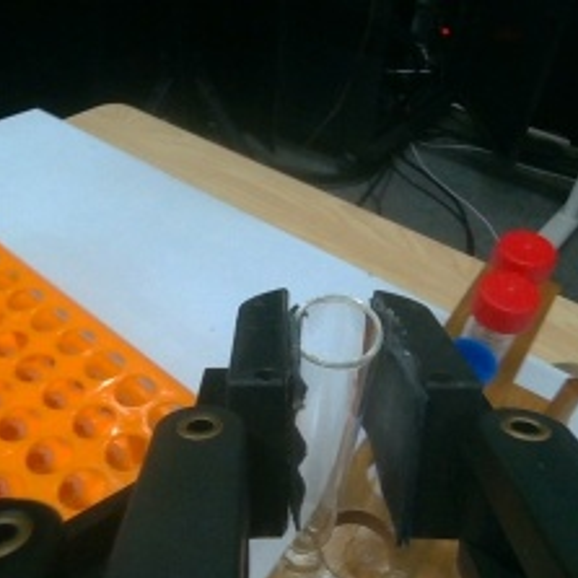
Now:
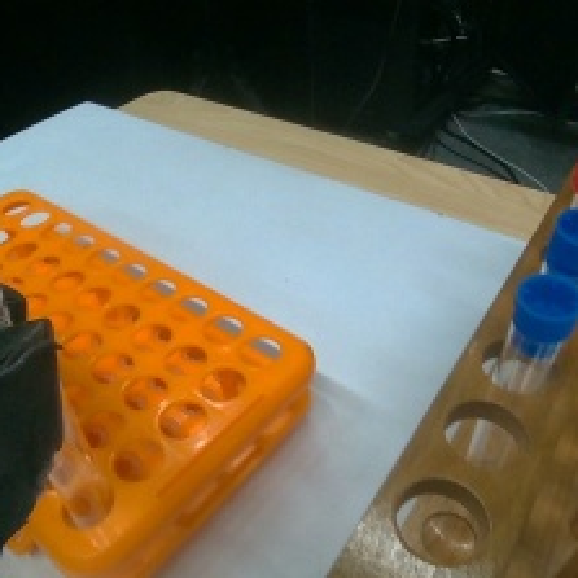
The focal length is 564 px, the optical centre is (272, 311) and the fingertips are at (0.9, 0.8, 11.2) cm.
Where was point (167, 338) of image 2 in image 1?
[78, 393]
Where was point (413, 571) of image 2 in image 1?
out of view
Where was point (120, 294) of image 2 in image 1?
[37, 341]
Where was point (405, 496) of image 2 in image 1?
out of view
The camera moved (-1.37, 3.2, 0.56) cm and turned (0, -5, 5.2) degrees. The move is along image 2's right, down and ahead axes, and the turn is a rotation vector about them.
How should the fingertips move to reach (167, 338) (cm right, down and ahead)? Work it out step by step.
Same point in image 1: (78, 393)
Lens distortion: small
With the camera's turn undone = (78, 393) rotated by (0, 5, -5.2) degrees = (139, 406)
Parallax in y = 406 - 338 = 68 px
Pixels from centre = 406 - 311 = 95 px
Depth = (focal length · move down - pixels from centre · move ahead) / parallax = (564 · 3.2 - 95 · 0.56) / 68 = (1804.8 - 53.2) / 68 = 1751.6 / 68 = 25.8 cm
Right of the camera = (x - centre x) · depth / focal length = (167 - 272) · 25.8 / 564 = -4.8 cm
Down from the camera = (y - centre y) · depth / focal length = (338 - 311) · 25.8 / 564 = 1.2 cm
From the fingertips = (right, down, depth) - fingertips = (-4.8, 1.2, 25.8) - (0.9, 0.8, 11.2) = (-5.7, 0.4, 14.6) cm
Between the fingers? no
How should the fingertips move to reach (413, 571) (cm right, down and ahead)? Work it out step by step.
Same point in image 1: out of view, so can't triangulate
Depth ≈ 13.1 cm
Right of the camera = (x - centre x) · depth / focal length = (413 - 272) · 13.1 / 564 = 3.3 cm
Down from the camera = (y - centre y) · depth / focal length = (571 - 311) · 13.1 / 564 = 6.0 cm
From the fingertips = (right, down, depth) - fingertips = (3.3, 6.0, 13.1) - (0.9, 0.8, 11.2) = (2.4, 5.2, 1.9) cm
Between the fingers? no
